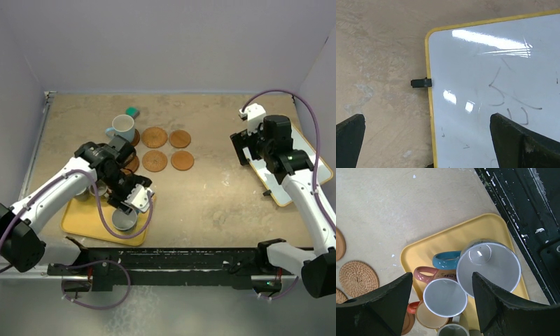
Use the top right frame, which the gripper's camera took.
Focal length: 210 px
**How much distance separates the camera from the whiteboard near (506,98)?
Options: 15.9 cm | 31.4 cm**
31.4 cm

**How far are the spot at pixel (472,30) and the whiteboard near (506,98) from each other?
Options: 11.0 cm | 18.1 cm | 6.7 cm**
11.0 cm

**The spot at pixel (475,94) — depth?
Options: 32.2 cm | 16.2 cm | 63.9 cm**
32.2 cm

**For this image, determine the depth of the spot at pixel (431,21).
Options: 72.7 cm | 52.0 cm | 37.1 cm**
37.1 cm

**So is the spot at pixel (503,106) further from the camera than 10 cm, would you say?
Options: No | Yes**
Yes

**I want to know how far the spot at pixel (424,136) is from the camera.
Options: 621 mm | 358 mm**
358 mm

